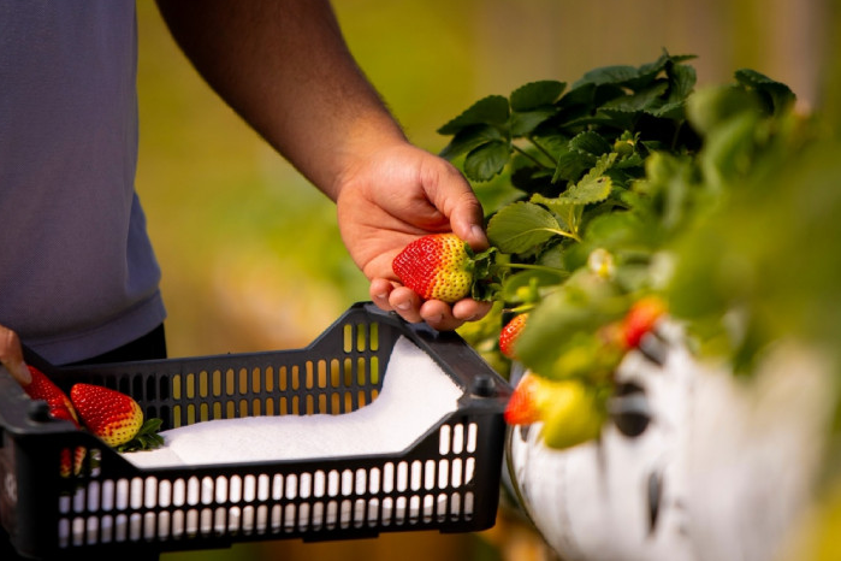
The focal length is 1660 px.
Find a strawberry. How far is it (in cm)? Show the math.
Position in the image: (443, 267)
Edge pixels: (392, 260), (487, 275)
Size in pixels = √((487 - 392)² + (275 - 260)²) = 96 px
Actual size ≈ 6.7 cm
Depth = focal length × actual size / size in pixels = 1660 × 6.7 / 96 = 115.9 cm
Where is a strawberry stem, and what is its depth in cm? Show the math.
Position in the image: (534, 267)
Edge pixels: (498, 263), (568, 272)
Size in pixels = √((568 - 498)² + (272 - 263)²) = 71 px
Actual size ≈ 4.4 cm
Depth = focal length × actual size / size in pixels = 1660 × 4.4 / 71 = 102.9 cm
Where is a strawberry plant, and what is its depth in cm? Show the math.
Position in the image: (613, 214)
Edge pixels: (548, 438), (692, 55)
Size in pixels = √((692 - 548)² + (438 - 55)²) = 409 px
Actual size ≈ 25.7 cm
Depth = focal length × actual size / size in pixels = 1660 × 25.7 / 409 = 104.3 cm
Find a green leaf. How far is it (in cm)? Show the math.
Position in the image: (521, 228)
Edge pixels: (487, 234), (557, 220)
Size in pixels = √((557 - 487)² + (234 - 220)²) = 71 px
Actual size ≈ 4.9 cm
Depth = focal length × actual size / size in pixels = 1660 × 4.9 / 71 = 114.6 cm
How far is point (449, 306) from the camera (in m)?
1.152
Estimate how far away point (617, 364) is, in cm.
90.8
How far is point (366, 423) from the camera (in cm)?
116.6
